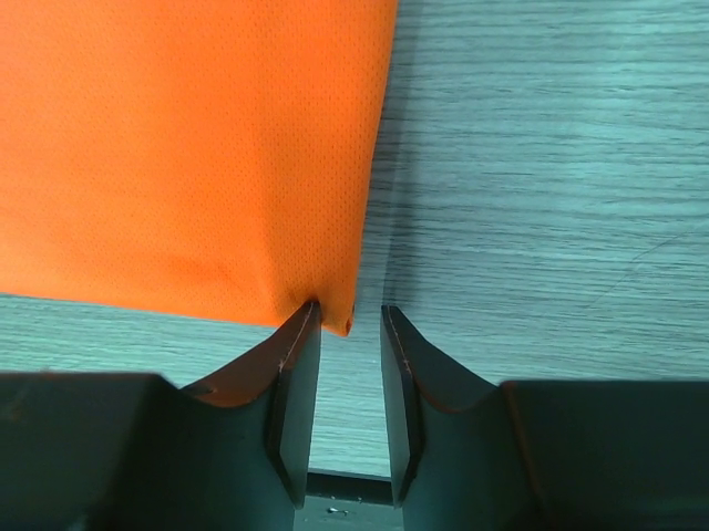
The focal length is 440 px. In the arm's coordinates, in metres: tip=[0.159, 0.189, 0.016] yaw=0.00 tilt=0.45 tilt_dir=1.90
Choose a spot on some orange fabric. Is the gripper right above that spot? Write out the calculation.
Orange fabric: at (188, 141)
Going straight down, the gripper lands at: (349, 313)
Offset right in the image: about -0.049 m
Offset up in the image: about 0.057 m
Image right, in the arm's axes = (cos(yaw), sin(yaw)) = (cos(0.00), sin(0.00)) = (1.000, 0.000)
Image up, in the arm's axes = (-sin(yaw), cos(yaw)) = (0.000, 1.000)
Move = offset right * image right + offset up * image up = -0.049 * (1.000, 0.000) + 0.057 * (0.000, 1.000) = (-0.049, 0.057) m
New position = tip + move = (0.159, 0.189) + (-0.049, 0.057) = (0.110, 0.246) m
Length of the move = sqrt((-0.049)^2 + 0.057^2) = 0.075 m
Lined up (within 0.02 m)? 0.075 >= 0.02, so no
